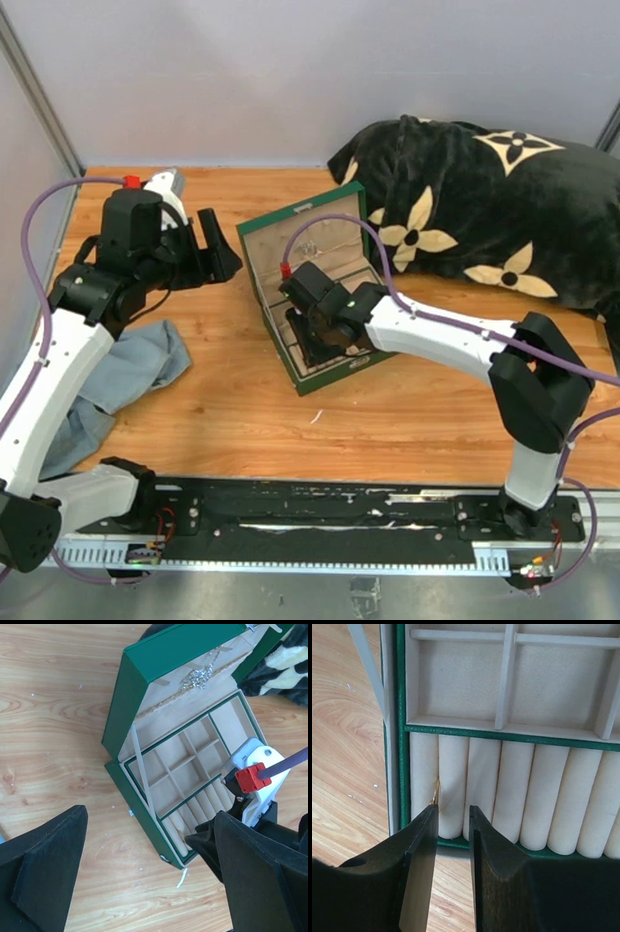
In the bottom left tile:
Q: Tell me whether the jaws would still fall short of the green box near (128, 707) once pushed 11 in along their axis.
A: nope
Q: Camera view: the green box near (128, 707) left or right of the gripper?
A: From what I can see, left.
